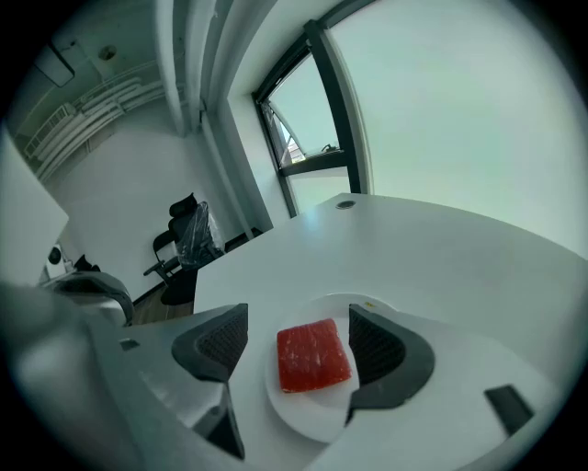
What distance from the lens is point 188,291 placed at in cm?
87.0

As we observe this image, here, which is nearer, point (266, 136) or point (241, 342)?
point (241, 342)

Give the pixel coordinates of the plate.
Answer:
(316, 419)

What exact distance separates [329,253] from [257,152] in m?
1.36

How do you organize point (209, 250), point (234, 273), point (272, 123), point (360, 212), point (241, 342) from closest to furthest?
point (241, 342)
point (234, 273)
point (360, 212)
point (209, 250)
point (272, 123)

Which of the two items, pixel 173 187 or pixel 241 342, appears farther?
pixel 173 187

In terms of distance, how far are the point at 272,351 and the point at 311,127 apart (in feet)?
4.53

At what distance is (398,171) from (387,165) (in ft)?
0.22

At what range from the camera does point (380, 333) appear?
0.172 ft

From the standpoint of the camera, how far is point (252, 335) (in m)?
0.15

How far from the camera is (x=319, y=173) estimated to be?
101.3 cm

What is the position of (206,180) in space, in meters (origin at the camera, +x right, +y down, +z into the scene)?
(-1.356, -0.835, 1.835)

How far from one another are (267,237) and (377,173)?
0.72 meters

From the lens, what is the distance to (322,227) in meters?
0.34

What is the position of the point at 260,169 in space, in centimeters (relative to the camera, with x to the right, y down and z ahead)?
(-34.3, -65.5, 128.9)

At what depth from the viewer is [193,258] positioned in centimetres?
112.8

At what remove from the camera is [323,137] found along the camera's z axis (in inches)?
40.02

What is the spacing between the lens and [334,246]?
26.5cm
